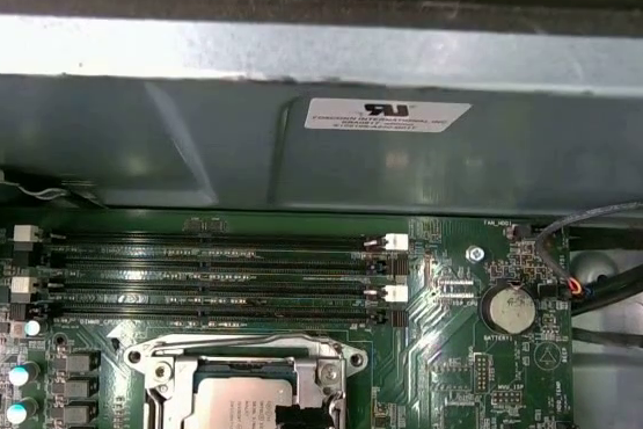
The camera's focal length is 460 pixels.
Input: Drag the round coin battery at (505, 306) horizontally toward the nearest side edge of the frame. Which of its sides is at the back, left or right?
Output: left
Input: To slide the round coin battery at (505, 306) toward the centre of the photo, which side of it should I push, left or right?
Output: right
